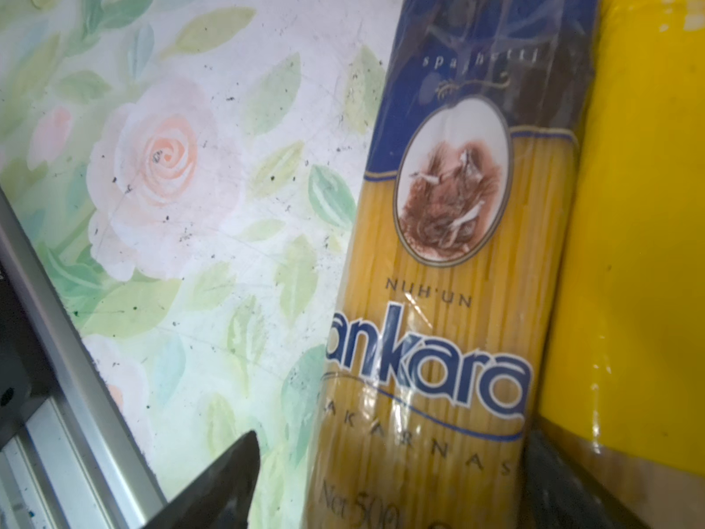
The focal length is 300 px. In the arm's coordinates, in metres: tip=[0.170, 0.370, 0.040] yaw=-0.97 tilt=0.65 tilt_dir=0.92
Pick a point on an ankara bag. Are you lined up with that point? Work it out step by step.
Ankara bag: at (458, 274)
Spot straight below the gripper: (389, 449)
Gap right in the picture: about 0.023 m
Gap up in the picture: about 0.051 m
Picture right, in the arm's axes = (cos(yaw), sin(yaw)) = (cos(-0.97), sin(-0.97)) = (0.565, -0.825)
Picture up, in the arm's axes = (-sin(yaw), cos(yaw)) = (0.825, 0.565)
Move = gap right * picture right + gap up * picture up = 0.023 * (0.565, -0.825) + 0.051 * (0.825, 0.565) = (0.055, 0.010) m
New position = tip + move = (0.170, 0.370) + (0.055, 0.010) = (0.225, 0.380) m
Length of the move = sqrt(0.055^2 + 0.010^2) = 0.056 m
Lined up (within 0.02 m)? 0.056 >= 0.02, so no
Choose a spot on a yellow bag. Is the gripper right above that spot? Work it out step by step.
Yellow bag: at (687, 229)
Spot straight below the gripper: (389, 449)
Gap right in the picture: about 0.088 m
Gap up in the picture: about 0.061 m
Picture right, in the arm's axes = (cos(yaw), sin(yaw)) = (cos(-0.97), sin(-0.97)) = (0.565, -0.825)
Picture up, in the arm's axes = (-sin(yaw), cos(yaw)) = (0.825, 0.565)
Move = gap right * picture right + gap up * picture up = 0.088 * (0.565, -0.825) + 0.061 * (0.825, 0.565) = (0.100, -0.038) m
New position = tip + move = (0.170, 0.370) + (0.100, -0.038) = (0.270, 0.332) m
Length of the move = sqrt(0.100^2 + (-0.038)^2) = 0.107 m
Lined up (within 0.02 m)? 0.107 >= 0.02, so no
